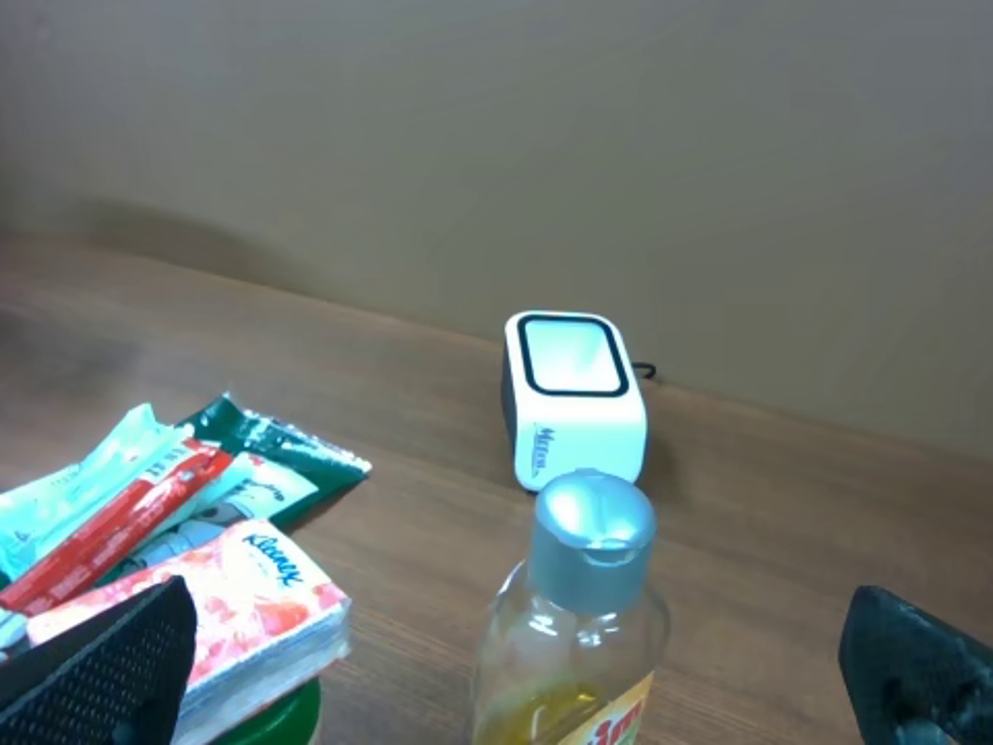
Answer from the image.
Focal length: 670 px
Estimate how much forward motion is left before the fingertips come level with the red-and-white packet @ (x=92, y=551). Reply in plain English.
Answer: Projected onto the approach axis, the distance from the fingertips to the red-and-white packet @ (x=92, y=551) comes to 17.3 centimetres.
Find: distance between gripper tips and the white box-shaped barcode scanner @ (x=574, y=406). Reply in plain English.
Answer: The separation between the fingertips and the white box-shaped barcode scanner @ (x=574, y=406) measures 35.2 centimetres.
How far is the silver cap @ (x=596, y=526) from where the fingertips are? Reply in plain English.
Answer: From the end effector fingertips to the silver cap @ (x=596, y=526) it is 7.5 centimetres.
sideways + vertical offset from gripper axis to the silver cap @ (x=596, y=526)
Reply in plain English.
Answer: The sideways and vertical offset from the gripper's axis to the silver cap @ (x=596, y=526) is 1.9 centimetres to the right and 3.3 centimetres down.
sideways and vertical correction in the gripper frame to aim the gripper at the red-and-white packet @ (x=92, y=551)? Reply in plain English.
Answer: To line the gripper up with the red-and-white packet @ (x=92, y=551) in its own frame, it should move 19.9 centimetres to the left and 13.3 centimetres down.
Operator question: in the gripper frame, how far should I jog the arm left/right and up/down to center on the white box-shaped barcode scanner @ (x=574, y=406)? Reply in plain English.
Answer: To line the gripper up with the white box-shaped barcode scanner @ (x=574, y=406) in its own frame, it should move 3.4 centimetres to the right and 13.5 centimetres down.
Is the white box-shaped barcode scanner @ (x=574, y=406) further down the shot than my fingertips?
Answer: No.
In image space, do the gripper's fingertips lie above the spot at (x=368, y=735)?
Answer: Yes.
